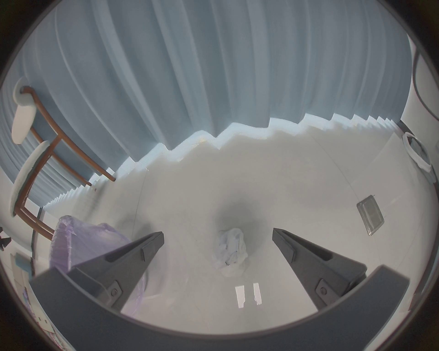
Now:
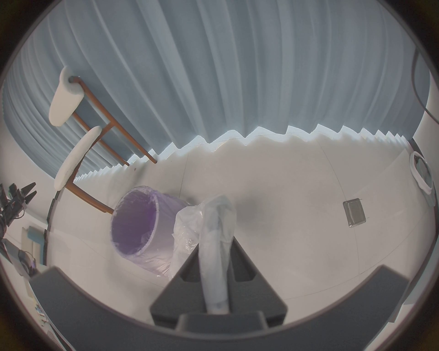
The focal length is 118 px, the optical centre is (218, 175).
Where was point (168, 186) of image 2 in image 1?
[124, 211]
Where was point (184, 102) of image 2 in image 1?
[135, 101]
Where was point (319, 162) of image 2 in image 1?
[316, 157]
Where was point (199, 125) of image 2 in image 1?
[156, 130]
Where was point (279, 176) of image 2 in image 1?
[268, 183]
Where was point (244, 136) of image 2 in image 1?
[215, 136]
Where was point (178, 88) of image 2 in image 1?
[126, 84]
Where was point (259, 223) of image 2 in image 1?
[245, 261]
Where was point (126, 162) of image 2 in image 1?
[88, 182]
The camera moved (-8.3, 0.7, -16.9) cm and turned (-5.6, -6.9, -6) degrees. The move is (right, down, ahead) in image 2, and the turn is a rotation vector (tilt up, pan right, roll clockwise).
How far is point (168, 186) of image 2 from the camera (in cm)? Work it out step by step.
In image 1: (124, 211)
Lens distortion: too large to triangulate
Estimated depth ≈ 64.4 cm
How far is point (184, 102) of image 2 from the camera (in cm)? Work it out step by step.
In image 1: (135, 101)
Lens distortion: too large to triangulate
Estimated depth ≈ 55.3 cm
